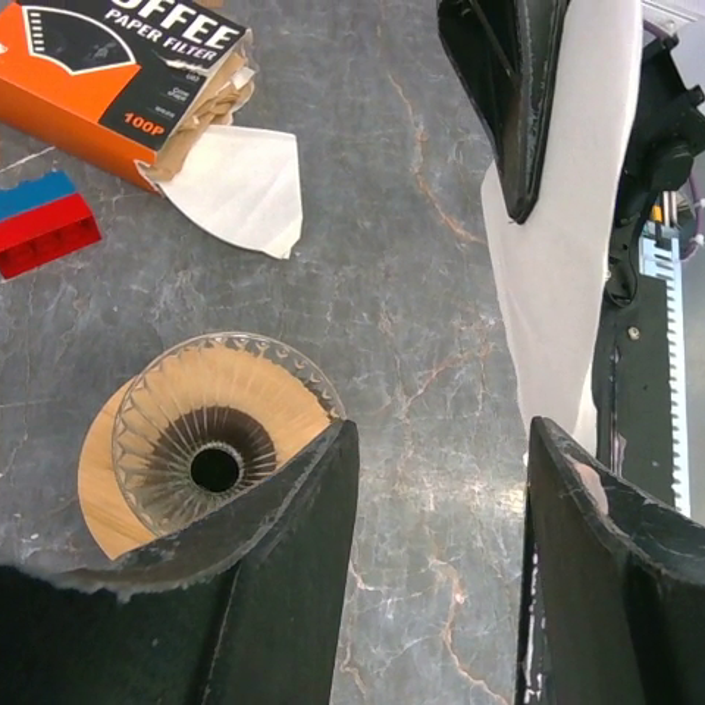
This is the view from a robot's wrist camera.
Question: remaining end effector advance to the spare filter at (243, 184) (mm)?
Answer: Around 314 mm to go.

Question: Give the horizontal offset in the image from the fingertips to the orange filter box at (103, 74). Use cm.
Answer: 22.4 cm left.

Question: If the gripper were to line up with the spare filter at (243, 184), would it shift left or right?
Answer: Left!

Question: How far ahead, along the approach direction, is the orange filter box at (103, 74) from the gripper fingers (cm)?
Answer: Roughly 32.9 cm ahead of the tips.

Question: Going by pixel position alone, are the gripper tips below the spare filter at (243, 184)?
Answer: Yes.

